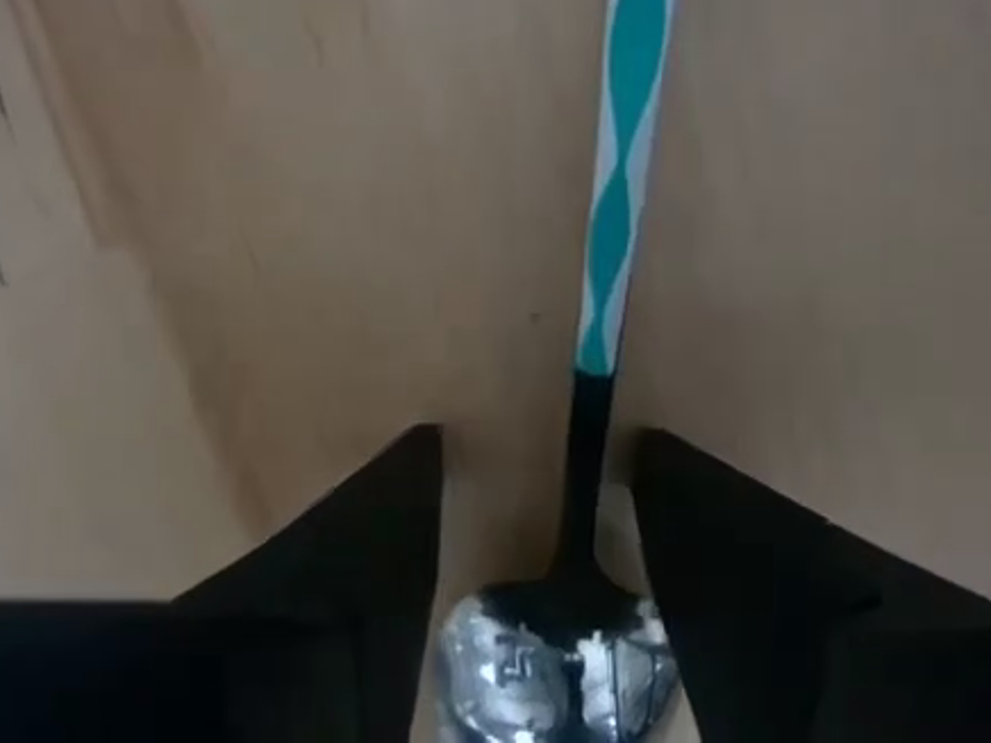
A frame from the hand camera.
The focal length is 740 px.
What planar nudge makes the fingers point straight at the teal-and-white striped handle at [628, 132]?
8 mm to the right / 48 mm up.
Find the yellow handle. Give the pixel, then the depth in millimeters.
No yellow handle in this image.
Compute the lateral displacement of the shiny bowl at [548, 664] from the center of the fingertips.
1 mm to the left.
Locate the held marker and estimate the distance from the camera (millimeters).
Not visible.
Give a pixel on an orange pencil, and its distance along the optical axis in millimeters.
Not in this picture.
